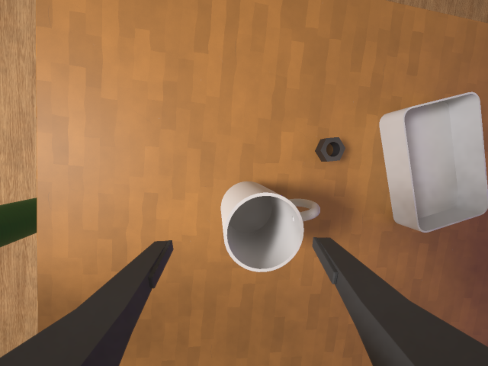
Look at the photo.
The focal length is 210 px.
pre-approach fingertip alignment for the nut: Right by 0.135 metres; up by 0.012 metres
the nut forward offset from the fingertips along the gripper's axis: 0.208 metres
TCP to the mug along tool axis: 0.174 metres
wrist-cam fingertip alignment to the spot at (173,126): Left by 0.088 metres; up by 0.042 metres
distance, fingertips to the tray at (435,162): 0.381 metres
